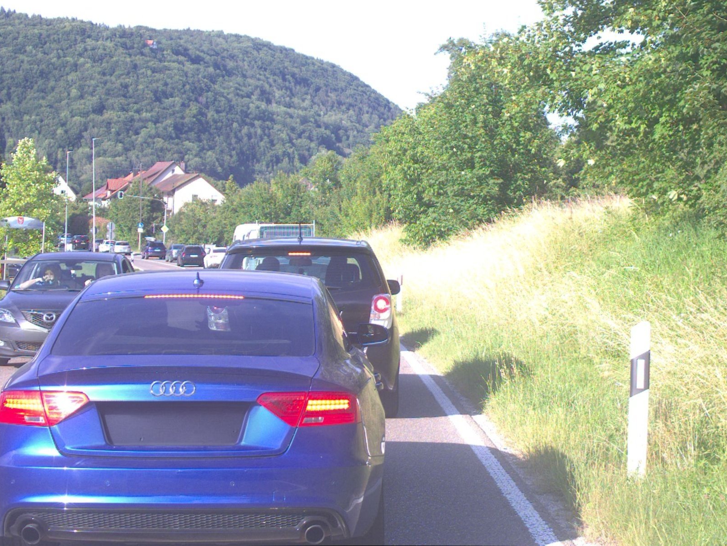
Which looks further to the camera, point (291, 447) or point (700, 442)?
point (700, 442)

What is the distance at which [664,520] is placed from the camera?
7989 millimetres

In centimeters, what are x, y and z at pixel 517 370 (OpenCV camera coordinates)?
(162, 101, 1630)

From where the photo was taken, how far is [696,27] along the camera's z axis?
75.8 feet

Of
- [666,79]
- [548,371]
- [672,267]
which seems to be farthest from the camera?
[666,79]

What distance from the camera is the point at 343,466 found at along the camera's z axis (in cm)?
652

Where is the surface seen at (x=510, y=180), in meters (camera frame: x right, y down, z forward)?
(5.32, -3.31, 56.22)

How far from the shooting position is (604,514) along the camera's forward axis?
8.61 meters

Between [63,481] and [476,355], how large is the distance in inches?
509

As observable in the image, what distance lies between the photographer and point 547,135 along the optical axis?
5714 cm

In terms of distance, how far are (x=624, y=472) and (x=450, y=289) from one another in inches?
998

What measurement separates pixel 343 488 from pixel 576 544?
2.16 meters

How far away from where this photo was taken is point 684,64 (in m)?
24.1

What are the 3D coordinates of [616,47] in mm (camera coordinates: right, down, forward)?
(4466, -3944, 27435)

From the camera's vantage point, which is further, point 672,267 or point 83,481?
point 672,267

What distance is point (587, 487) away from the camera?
9367 millimetres

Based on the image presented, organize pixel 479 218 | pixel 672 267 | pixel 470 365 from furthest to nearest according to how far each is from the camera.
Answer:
pixel 479 218 → pixel 672 267 → pixel 470 365

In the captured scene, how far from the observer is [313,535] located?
662cm

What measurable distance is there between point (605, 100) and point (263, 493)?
17734mm

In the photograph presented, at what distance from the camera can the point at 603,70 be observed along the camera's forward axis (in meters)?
23.7

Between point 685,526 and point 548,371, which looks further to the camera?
point 548,371

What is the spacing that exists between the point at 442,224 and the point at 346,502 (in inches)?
2309

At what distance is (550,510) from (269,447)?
324 cm
